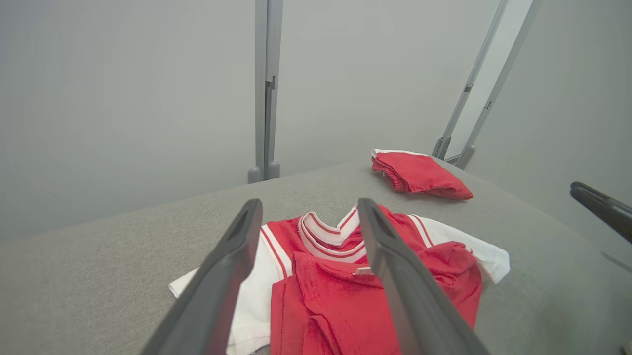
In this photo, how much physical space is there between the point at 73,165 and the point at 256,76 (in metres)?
0.45

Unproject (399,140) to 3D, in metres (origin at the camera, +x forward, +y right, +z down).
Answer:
(1.098, 0.375, -0.217)

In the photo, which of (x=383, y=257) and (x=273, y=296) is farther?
(x=273, y=296)

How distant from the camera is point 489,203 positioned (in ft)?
1.63

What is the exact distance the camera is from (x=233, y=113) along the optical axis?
0.63 meters

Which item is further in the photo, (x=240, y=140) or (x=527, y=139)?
(x=527, y=139)

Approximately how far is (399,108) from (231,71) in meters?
0.68

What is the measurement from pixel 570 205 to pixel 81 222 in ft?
5.29

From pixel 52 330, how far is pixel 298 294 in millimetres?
229

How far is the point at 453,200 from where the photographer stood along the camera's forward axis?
1.583ft

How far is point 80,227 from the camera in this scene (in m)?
0.32

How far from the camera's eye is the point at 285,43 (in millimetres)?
618

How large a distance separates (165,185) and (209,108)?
0.23 meters

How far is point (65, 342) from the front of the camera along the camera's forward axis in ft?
0.65

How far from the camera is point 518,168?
1049 mm

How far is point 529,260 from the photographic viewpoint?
37.4cm

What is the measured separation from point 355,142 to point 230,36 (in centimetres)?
56.9

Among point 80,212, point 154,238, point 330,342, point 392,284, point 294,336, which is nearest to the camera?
point 392,284

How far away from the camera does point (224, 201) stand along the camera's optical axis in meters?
0.40

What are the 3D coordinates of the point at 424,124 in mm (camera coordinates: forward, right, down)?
(1128, 502, -299)

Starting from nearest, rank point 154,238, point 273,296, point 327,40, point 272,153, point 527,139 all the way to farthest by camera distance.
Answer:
1. point 273,296
2. point 154,238
3. point 327,40
4. point 272,153
5. point 527,139

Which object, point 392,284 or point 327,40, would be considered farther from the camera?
point 327,40

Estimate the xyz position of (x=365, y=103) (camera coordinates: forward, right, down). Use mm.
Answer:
(868, 173, -304)
